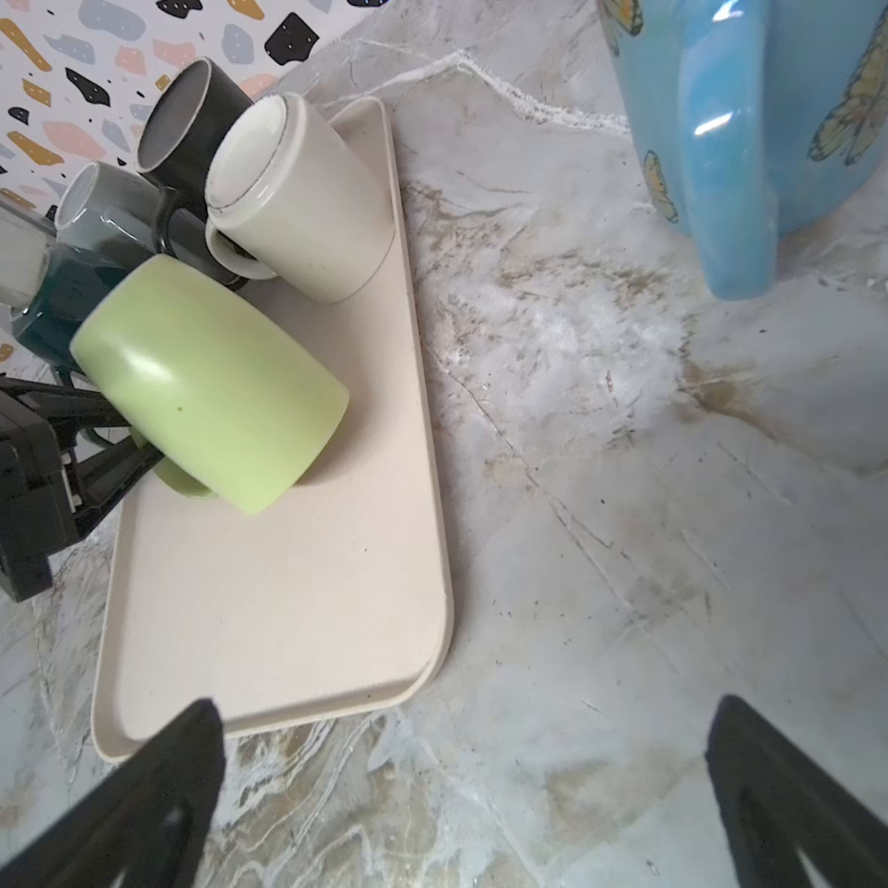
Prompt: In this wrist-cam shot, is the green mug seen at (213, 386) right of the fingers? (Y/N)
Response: N

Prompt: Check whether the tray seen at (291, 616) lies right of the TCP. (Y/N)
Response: N

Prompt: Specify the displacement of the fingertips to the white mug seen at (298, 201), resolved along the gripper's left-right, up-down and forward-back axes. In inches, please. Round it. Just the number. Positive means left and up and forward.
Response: (4, 3, 9)

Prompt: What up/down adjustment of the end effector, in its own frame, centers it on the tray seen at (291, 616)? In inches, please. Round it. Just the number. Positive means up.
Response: -4

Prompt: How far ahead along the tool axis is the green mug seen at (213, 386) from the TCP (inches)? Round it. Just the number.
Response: 6

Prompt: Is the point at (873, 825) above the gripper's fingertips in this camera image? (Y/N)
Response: N

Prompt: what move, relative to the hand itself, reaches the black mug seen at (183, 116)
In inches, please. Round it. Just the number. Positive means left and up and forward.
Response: (7, 5, 11)

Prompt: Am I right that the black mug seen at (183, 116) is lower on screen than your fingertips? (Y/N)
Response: N

